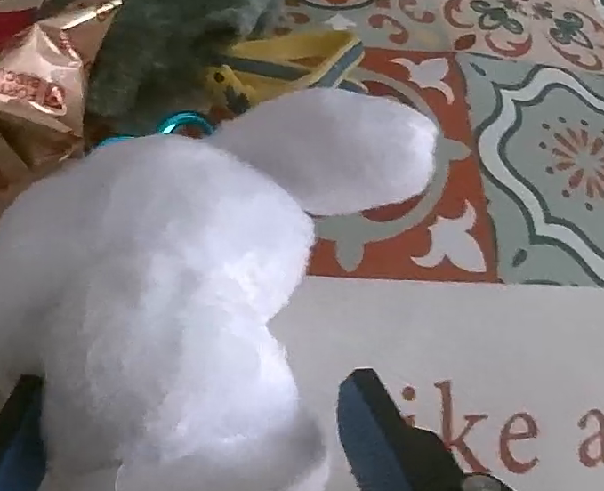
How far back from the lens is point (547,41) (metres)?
0.216 m

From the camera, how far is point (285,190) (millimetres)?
121 mm

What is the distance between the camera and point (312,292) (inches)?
6.1 in

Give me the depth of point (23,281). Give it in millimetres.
99 mm

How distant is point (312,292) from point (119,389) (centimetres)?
8.4 cm

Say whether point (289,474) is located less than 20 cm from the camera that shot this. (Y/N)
Y

